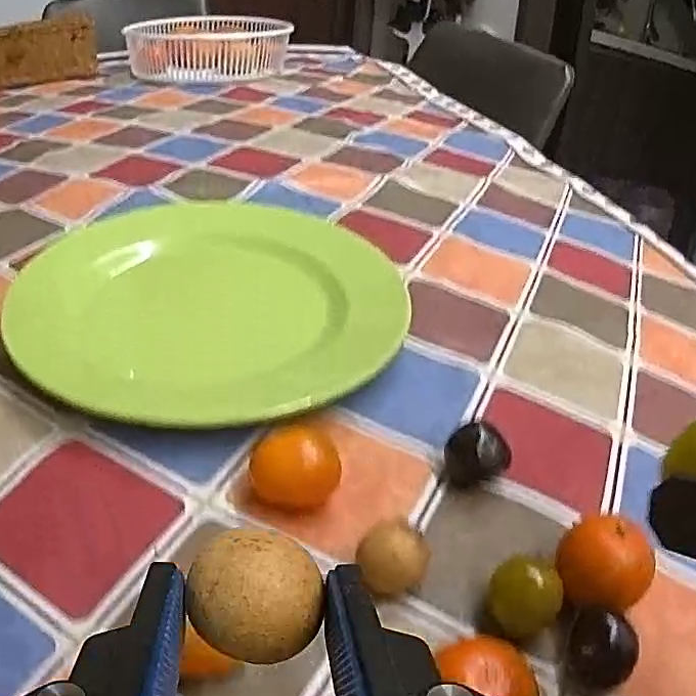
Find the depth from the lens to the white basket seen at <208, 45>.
0.766 metres
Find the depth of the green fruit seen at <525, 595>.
0.195 metres
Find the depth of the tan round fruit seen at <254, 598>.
0.112 metres
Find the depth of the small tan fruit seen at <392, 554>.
0.206 metres
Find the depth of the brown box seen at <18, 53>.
0.805 metres
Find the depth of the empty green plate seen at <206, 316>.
0.340 metres
